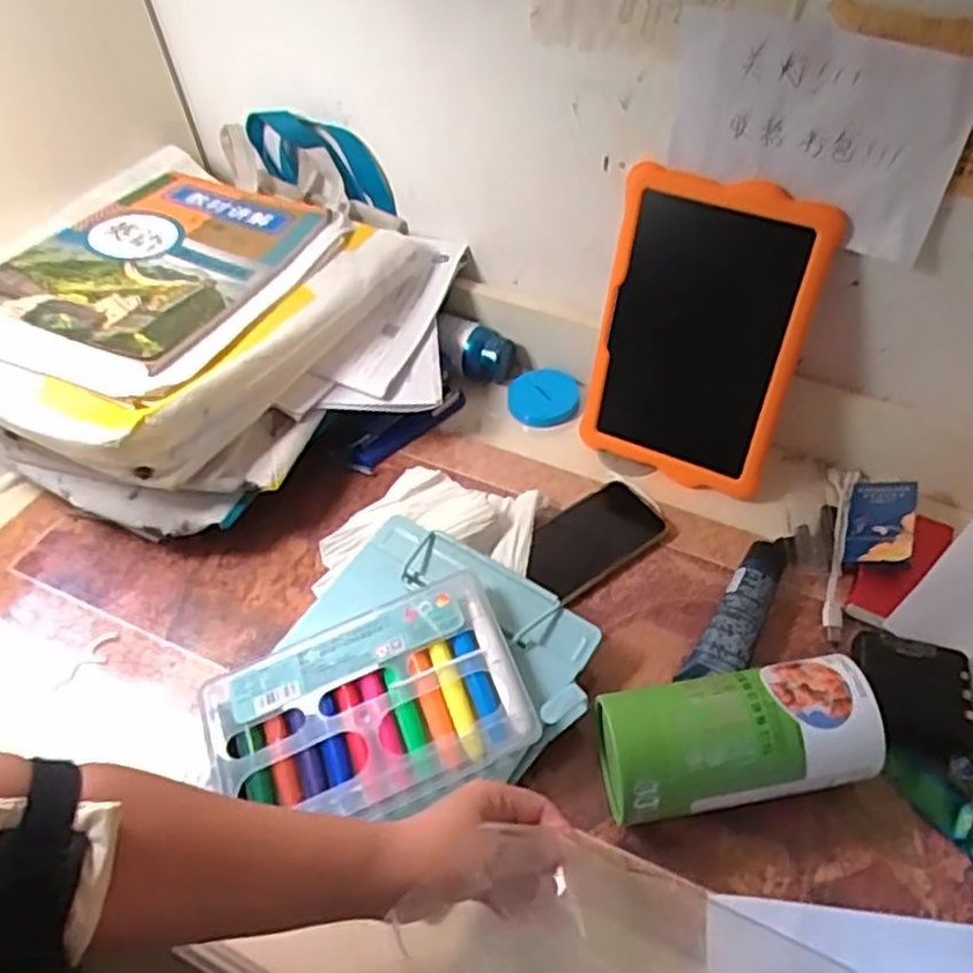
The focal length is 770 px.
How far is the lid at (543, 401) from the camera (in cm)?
80.0
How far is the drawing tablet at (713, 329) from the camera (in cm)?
67.5
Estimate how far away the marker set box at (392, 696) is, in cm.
53.8
